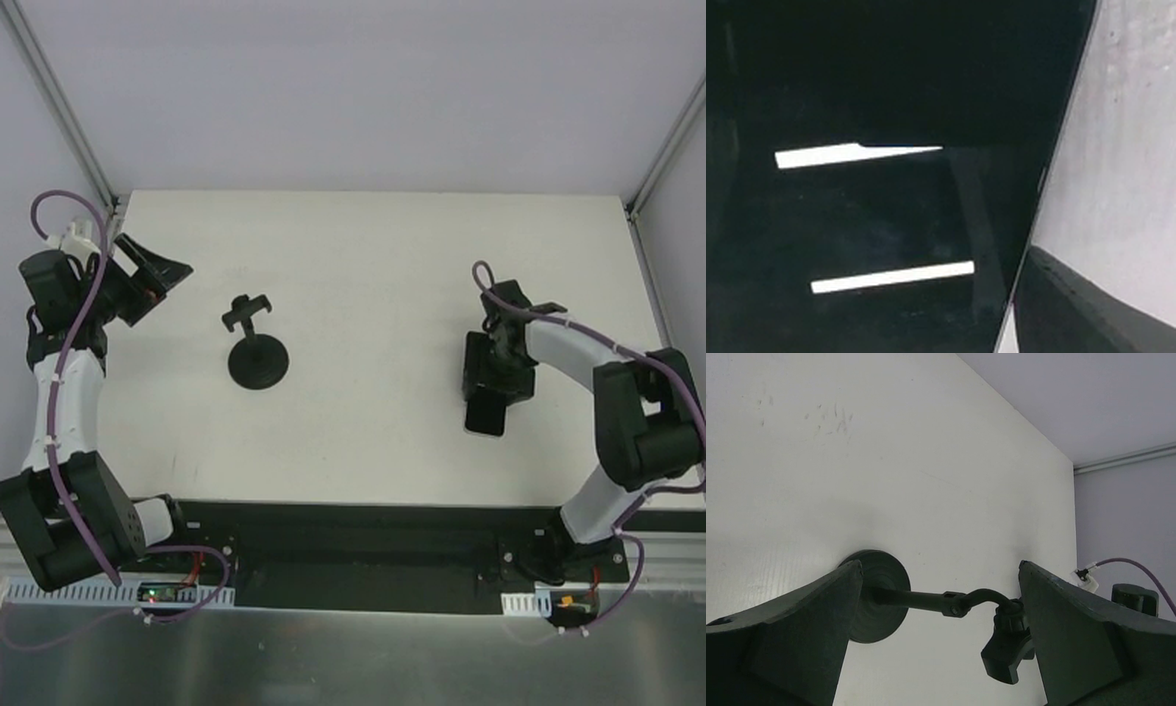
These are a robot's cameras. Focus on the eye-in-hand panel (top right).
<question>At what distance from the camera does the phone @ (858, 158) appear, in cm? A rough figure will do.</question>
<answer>12 centimetres</answer>
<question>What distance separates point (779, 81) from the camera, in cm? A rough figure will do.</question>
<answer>11 centimetres</answer>
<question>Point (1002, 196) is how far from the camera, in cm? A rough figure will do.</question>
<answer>13 centimetres</answer>
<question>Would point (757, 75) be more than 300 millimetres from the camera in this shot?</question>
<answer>no</answer>
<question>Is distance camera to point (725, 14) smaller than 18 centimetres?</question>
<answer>yes</answer>
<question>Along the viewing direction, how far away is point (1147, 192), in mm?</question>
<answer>144 millimetres</answer>
